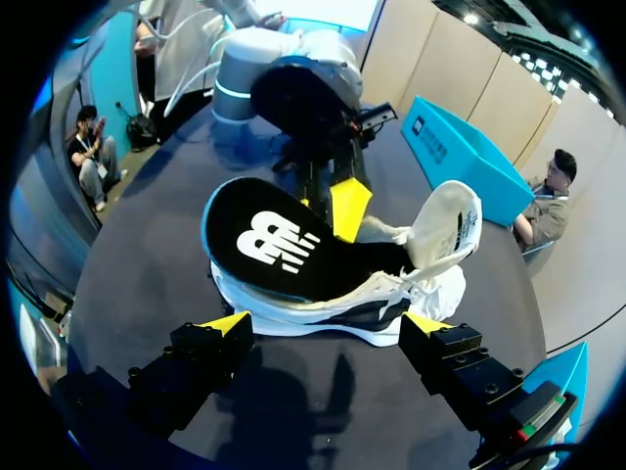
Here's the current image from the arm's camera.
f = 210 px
Input: Less than 30 centimeters from the camera: is that where the white shoe located at (x=435, y=288) is? True or false?
Output: true
Input: which one is more distant the spot at pixel (x=352, y=88) or the spot at pixel (x=341, y=197)
Output: the spot at pixel (x=352, y=88)
Input: Estimate depth: the spot at pixel (x=378, y=299). Measure in centimetres. Roughly is fine.
Output: 14 centimeters
Input: Need depth of the spot at pixel (x=373, y=229) from the camera. Measure in centimetres. Roughly is fine.
Output: 17 centimeters
Input: What's the camera's distance to the spot at pixel (x=273, y=88) (centimetres)? Roughly is fine.
Output: 13 centimeters
